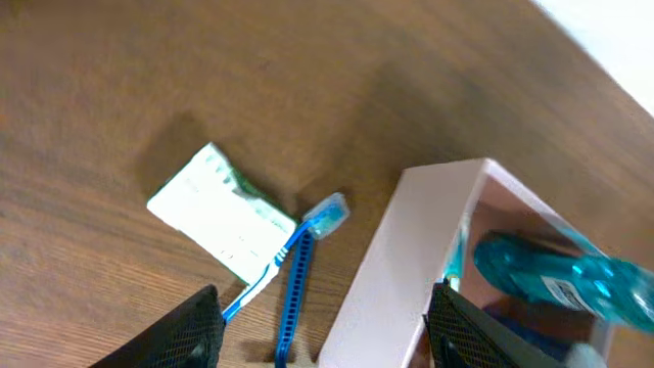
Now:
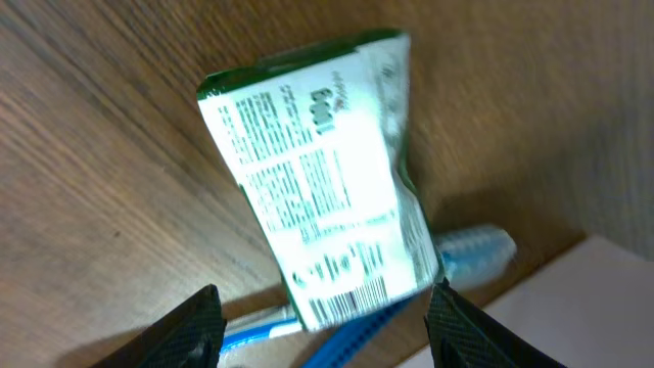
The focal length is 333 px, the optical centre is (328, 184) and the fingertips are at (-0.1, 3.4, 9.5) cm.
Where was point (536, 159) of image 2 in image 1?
[332, 151]
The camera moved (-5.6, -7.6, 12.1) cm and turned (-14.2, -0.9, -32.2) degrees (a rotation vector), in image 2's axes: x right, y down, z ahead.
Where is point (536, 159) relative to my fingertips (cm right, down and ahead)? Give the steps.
In image 1: (332, 151)
Lens distortion: small
Corrected for the turn = (332, 151) rotated by (14.2, 0.9, 32.2) degrees = (379, 78)
Disparity in x = 379 − 536 = -157 px
Pixels from centre = 379 − 328 = 51 px
Depth = (focal length × move right − pixels from centre × move ahead) ÷ disparity = (333 × (-5.6) − 51 × 12.1) ÷ (-157) = (-1864.8 − 617.1) ÷ (-157) = -2481.9 ÷ (-157) = 15.8 cm
Right of the camera = (x − centre x) × depth ÷ focal length = (536 − 328) × 15.8 ÷ 333 = 9.9 cm
Down from the camera = (y − centre y) × depth ÷ focal length = (159 − 184) × 15.8 ÷ 333 = -1.2 cm
From the fingertips = (right, down, depth) − fingertips = (9.9, -1.2, 15.8) − (-0.1, 3.4, 9.5) = (10.0, -4.6, 6.3) cm
Is that point where the fingertips would close? no
